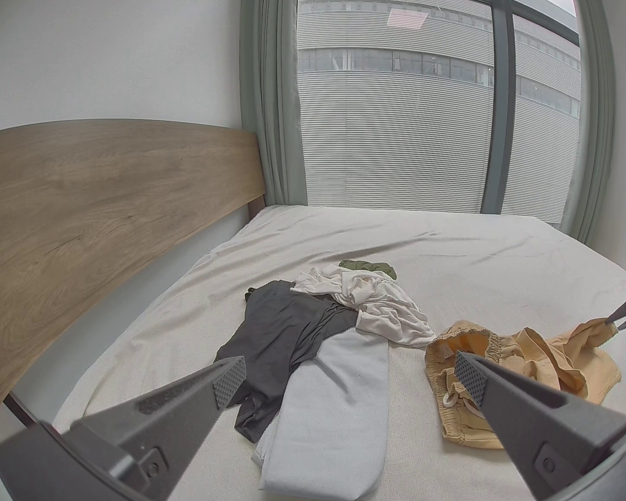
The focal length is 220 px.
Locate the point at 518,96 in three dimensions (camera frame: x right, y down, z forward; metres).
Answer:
(1.346, -1.061, 0.924)

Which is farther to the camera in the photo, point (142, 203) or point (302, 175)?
point (302, 175)

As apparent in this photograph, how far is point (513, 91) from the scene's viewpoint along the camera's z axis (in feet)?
2.947

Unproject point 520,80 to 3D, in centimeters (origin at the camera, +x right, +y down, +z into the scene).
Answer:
(136.4, -117.5, 87.2)

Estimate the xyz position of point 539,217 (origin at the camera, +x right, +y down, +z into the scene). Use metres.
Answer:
(1.748, -0.254, 1.201)

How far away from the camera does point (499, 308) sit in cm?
44.9

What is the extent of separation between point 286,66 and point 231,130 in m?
0.511

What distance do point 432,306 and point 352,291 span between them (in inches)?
8.36

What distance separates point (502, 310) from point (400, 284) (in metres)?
0.289

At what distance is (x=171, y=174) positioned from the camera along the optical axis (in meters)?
0.655

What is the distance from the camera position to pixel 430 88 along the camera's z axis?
1.136 metres

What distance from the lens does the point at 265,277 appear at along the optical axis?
652 millimetres

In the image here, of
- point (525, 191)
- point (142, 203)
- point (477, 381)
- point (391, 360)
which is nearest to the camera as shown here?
point (477, 381)

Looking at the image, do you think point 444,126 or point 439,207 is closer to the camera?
point 444,126

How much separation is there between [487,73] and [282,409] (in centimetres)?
203.0

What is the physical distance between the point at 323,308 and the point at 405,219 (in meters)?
0.884

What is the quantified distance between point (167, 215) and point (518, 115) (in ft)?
6.637

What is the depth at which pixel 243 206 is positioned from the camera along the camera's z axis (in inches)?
51.99

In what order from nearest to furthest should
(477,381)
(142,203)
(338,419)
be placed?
(477,381) → (338,419) → (142,203)

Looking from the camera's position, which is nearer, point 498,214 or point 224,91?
point 224,91

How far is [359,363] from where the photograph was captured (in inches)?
14.46

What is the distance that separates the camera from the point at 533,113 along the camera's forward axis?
0.932m

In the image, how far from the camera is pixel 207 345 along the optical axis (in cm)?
42.9
